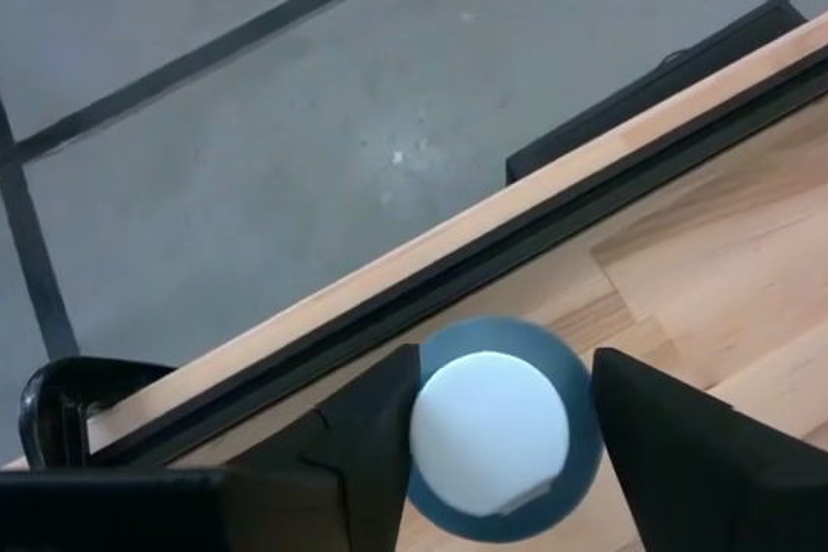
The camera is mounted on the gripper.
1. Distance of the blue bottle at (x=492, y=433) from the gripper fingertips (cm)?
Approximately 2.6 cm.
